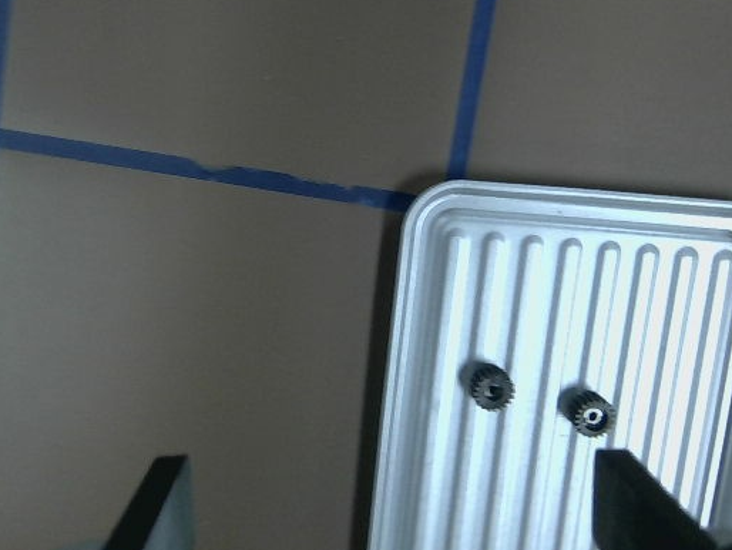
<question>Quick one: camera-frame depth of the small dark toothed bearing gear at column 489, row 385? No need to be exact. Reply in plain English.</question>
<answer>340 millimeters from the camera.</answer>
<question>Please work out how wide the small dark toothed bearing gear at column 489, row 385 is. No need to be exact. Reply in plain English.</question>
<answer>23 millimeters or so.</answer>
